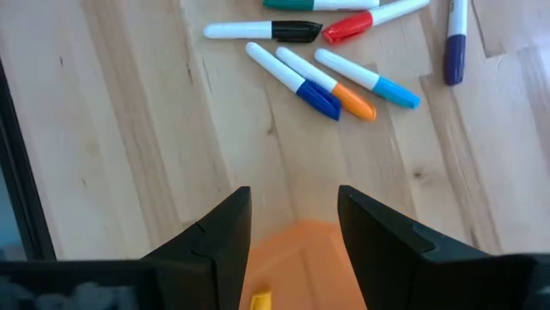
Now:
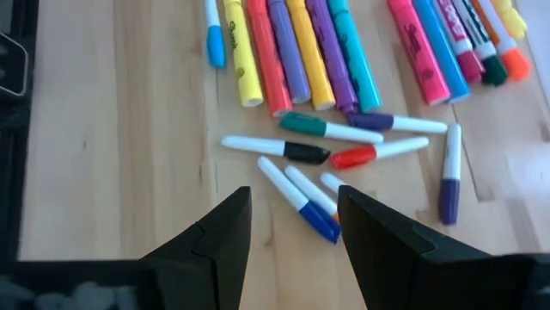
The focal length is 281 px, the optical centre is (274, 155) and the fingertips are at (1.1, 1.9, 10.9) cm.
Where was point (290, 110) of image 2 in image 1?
out of view
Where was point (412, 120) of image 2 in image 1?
out of view
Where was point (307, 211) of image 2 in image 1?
[304, 91]
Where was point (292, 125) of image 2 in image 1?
[277, 2]
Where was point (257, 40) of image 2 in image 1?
out of view
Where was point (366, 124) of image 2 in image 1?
out of view
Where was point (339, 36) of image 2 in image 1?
out of view
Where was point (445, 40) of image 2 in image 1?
out of view
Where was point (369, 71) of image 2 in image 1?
out of view
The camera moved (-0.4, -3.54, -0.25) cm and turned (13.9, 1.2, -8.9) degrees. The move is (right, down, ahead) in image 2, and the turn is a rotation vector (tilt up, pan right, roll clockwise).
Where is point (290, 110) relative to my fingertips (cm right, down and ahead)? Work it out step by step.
Match in image 1: out of view, so can't triangulate
Depth ≈ 22.9 cm
Right of the camera = (x - centre x) × depth / focal length = (290 - 274) × 22.9 / 281 = 1.3 cm
Down from the camera = (y - centre y) × depth / focal length = (110 - 155) × 22.9 / 281 = -3.7 cm
Offset = (right, down, depth) - fingertips = (1.3, -3.7, 22.9) - (1.1, 1.9, 10.9) = (0.2, -5.6, 12.0) cm
Between the fingers? no
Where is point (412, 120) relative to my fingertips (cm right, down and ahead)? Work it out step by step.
Match in image 1: out of view, so can't triangulate
Depth ≈ 23.9 cm
Right of the camera ≈ 11.9 cm
Down from the camera ≈ -3.0 cm
Offset = (right, down, depth) - fingertips = (11.9, -3.0, 23.9) - (1.1, 1.9, 10.9) = (10.8, -4.9, 13.0) cm
Between the fingers? no
